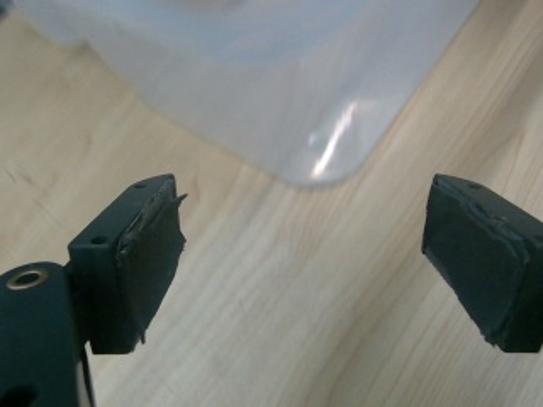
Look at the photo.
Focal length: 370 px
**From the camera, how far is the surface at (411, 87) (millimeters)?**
~196 mm

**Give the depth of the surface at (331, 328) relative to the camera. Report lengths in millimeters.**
~155 mm

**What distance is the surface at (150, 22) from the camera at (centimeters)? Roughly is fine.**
~29 cm

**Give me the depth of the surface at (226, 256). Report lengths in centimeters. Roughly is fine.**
~18 cm

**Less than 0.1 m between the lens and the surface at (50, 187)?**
no

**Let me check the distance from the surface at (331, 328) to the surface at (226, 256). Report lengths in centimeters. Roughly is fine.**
~6 cm

